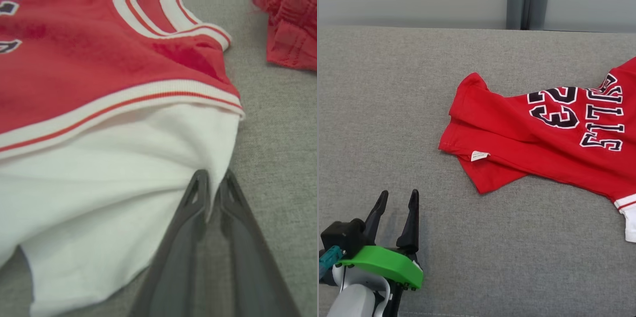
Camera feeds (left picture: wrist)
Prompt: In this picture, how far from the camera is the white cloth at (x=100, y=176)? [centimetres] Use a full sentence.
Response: The white cloth at (x=100, y=176) is at a depth of 10.5 cm.

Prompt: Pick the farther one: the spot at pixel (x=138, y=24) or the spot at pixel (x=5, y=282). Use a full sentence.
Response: Between the spot at pixel (x=138, y=24) and the spot at pixel (x=5, y=282), the greater distance from the camera belongs to the spot at pixel (x=138, y=24).

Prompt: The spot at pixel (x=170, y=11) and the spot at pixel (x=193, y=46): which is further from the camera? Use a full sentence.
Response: Comparing the spot at pixel (x=193, y=46) and the spot at pixel (x=170, y=11), the more distant object is the spot at pixel (x=170, y=11).

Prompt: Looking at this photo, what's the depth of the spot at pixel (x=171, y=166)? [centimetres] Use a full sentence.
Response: The z-distance from the camera to the spot at pixel (x=171, y=166) is 10.2 cm.

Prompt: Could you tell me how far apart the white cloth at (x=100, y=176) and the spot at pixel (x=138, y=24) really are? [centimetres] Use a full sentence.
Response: The distance from the white cloth at (x=100, y=176) to the spot at pixel (x=138, y=24) is 11.6 cm.

